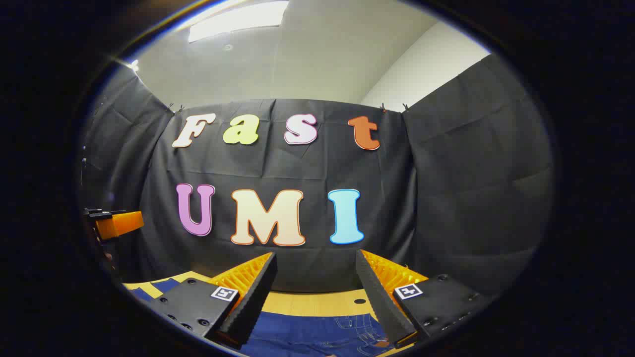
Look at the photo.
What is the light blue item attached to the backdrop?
A letter I
How far is the table at (317, 302) from me, looking through this camera? Roughly is fine.
Around 0.55 m.
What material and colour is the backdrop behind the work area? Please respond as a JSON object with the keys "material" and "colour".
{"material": "fabric", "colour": "black"}
Would the surface at (287, 178) be more than 0.4 m from the camera in this shot?
Yes
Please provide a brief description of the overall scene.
A wide-angle view shows two gripper fingers with orange parts and small square markers above a wooden surface partly covered in blue. Behind them, colourful cut-out letters spelling "Fast UMI" are attached to dark curtains. A bright ceiling light is visible at the top of the scene.
